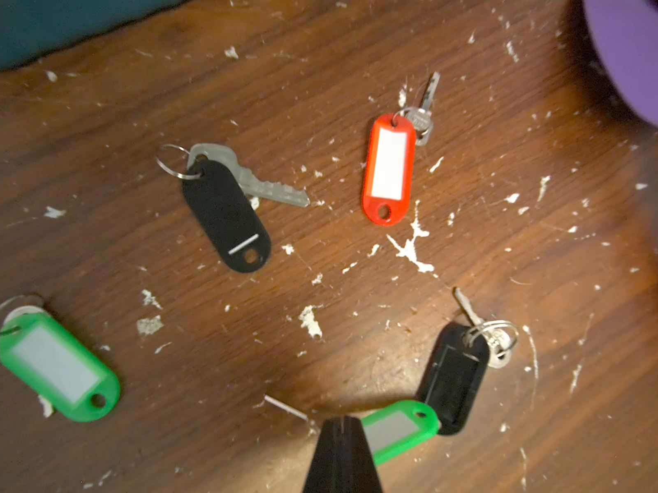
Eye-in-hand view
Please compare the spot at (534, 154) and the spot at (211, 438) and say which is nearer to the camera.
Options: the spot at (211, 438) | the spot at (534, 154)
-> the spot at (211, 438)
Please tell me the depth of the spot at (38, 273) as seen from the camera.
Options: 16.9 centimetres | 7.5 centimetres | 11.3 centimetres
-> 11.3 centimetres
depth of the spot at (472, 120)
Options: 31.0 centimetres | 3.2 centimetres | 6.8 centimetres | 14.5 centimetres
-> 14.5 centimetres
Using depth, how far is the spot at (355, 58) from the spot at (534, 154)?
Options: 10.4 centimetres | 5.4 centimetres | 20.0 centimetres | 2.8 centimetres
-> 10.4 centimetres
